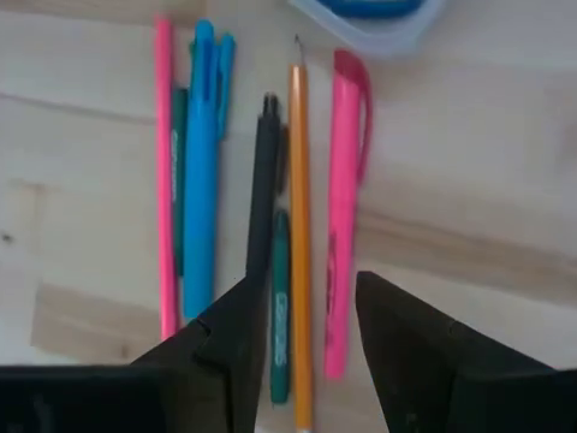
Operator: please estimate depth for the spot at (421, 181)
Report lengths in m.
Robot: Estimated at 0.162 meters.
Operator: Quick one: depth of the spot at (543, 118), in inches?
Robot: Close to 6.0 inches.
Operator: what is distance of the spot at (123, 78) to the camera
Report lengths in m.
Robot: About 0.189 meters from the camera.
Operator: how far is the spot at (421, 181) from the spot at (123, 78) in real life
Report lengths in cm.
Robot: 14.8 centimeters
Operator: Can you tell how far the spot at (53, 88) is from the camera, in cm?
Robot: It's roughly 19.8 centimeters from the lens.
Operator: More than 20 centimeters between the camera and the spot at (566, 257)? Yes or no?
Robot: no
